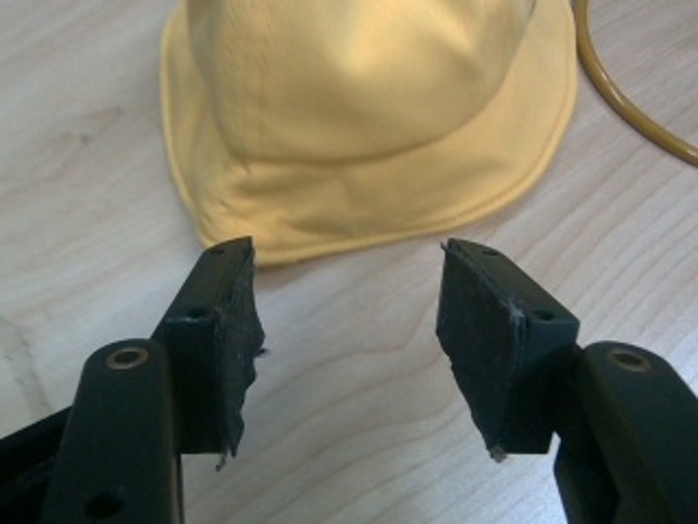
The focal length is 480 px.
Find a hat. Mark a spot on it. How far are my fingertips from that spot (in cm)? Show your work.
Where the fingertips would meet: at (345, 293), depth ≈ 11.4 cm
Hat: at (367, 114), depth ≈ 13.9 cm
Ahead = object depth - fingertip depth = 13.9 - 11.4 = 2.5 cm
Right of the fingertips ≈ 0.9 cm
Down from the fingertips ≈ -5.1 cm
Distance = sqrt(ahead^2 + right^2 + down^2) = sqrt(2.5^2 + 0.9^2 + (-5.1)^2) = 5.8 cm
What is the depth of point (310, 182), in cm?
16.0
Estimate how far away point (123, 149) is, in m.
0.214
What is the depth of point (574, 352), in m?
0.074
